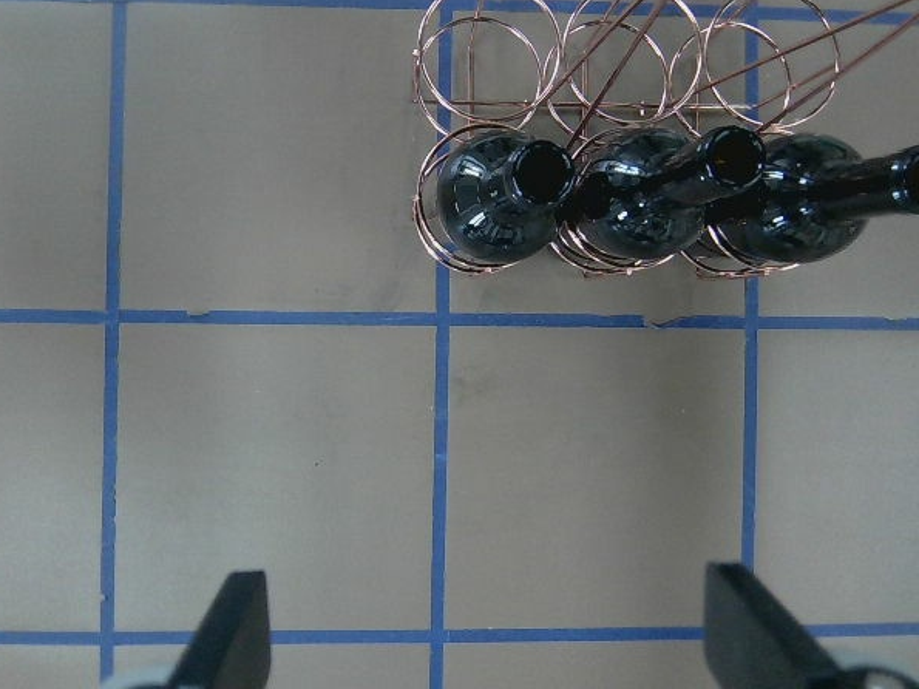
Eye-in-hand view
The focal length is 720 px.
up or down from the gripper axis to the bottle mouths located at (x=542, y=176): Up.
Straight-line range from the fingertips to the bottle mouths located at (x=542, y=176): 17.5 cm.
